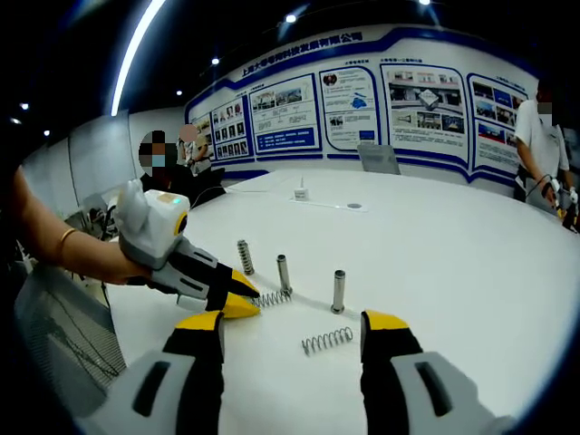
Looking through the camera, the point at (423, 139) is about 60.3 inches away.
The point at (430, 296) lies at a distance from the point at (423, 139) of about 81.0 inches.
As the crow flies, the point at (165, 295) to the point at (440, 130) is 92.4 inches.
